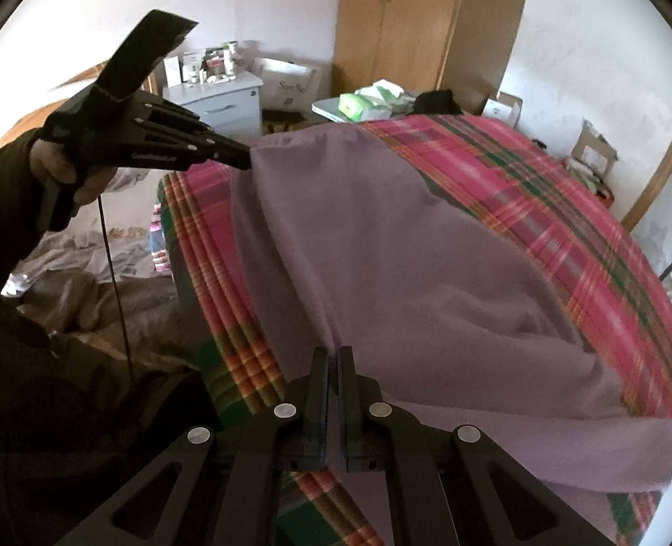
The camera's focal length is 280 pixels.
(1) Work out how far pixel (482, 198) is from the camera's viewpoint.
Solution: 30.9 centimeters.
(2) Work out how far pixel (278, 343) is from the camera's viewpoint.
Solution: 17.9 centimeters.
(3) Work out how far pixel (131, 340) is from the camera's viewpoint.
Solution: 37.6 centimeters.
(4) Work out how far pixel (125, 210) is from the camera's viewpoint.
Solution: 66.8 centimeters.
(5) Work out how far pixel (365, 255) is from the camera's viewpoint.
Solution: 20.3 centimeters.
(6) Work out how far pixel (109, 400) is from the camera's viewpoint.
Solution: 19.3 centimeters.
